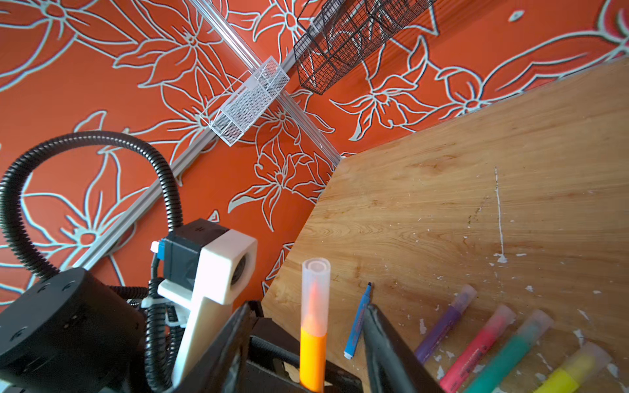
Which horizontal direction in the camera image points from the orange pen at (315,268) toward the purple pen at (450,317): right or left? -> right
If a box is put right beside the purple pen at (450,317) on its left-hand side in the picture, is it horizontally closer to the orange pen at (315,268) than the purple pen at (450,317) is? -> yes
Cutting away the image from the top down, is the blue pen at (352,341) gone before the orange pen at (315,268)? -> no
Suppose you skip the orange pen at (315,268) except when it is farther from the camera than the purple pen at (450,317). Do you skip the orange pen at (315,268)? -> yes
